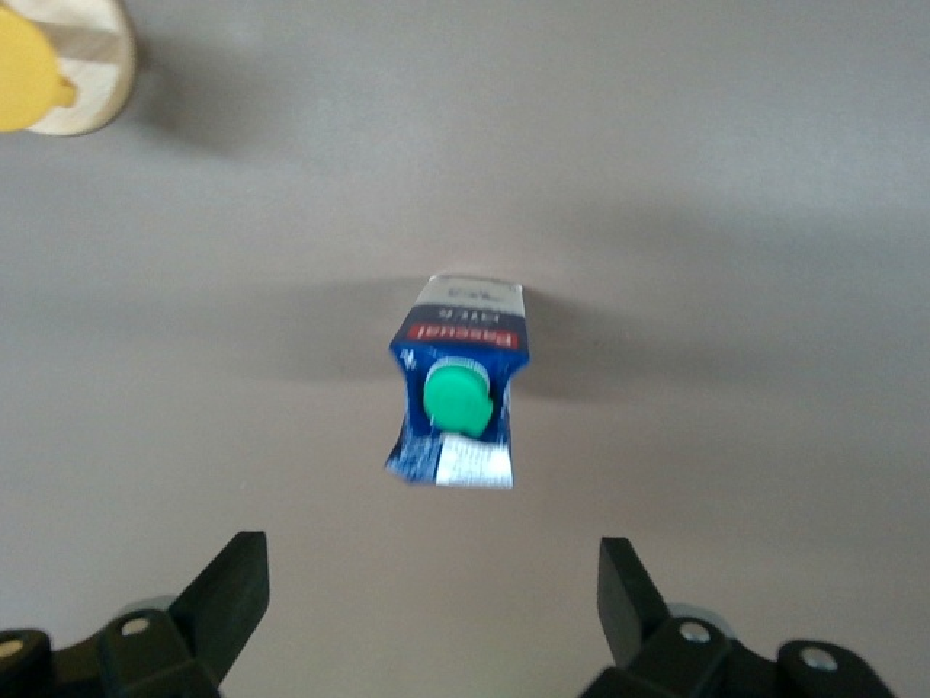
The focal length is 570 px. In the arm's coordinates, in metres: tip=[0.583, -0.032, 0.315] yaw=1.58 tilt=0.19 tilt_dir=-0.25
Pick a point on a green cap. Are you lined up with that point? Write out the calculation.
Green cap: pixel (457, 400)
Going straight down, the gripper lands at: (459, 419)
Gap right in the image ≈ -0.001 m
Gap up in the image ≈ 0.010 m
Image right, in the arm's axes = (cos(yaw), sin(yaw)) = (cos(1.58), sin(1.58)) = (-0.009, 1.000)
Image up, in the arm's axes = (-sin(yaw), cos(yaw)) = (-1.000, -0.009)
Move = gap right × image right + gap up × image up = -0.001 × (-0.009, 1.000) + 0.010 × (-1.000, -0.009) = (-0.010, -0.001) m
Target = tip + move = (0.583, -0.032) + (-0.010, -0.001) = (0.573, -0.033) m
Distance to move = √((-0.010)² + (-0.001)²) = 0.010 m
Lined up (within 0.02 m)? 0.010 < 0.02, so yes
